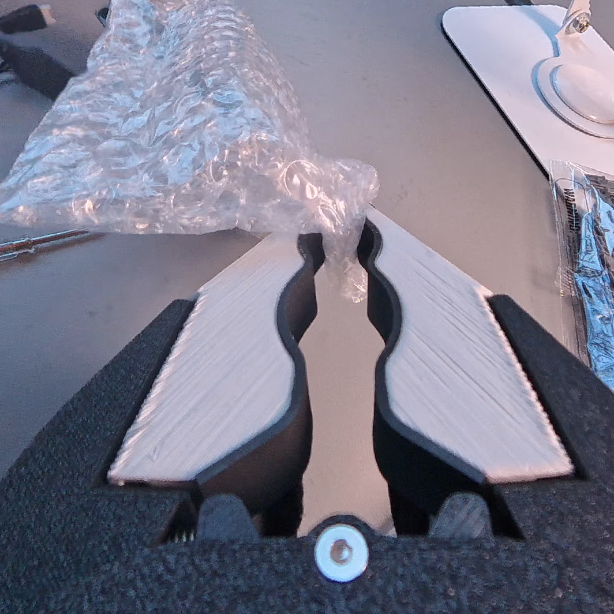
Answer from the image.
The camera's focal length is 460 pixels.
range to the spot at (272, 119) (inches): 5
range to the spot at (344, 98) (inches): 11
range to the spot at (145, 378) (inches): 3
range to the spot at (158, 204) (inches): 5
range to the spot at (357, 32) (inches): 12
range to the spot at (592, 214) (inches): 11
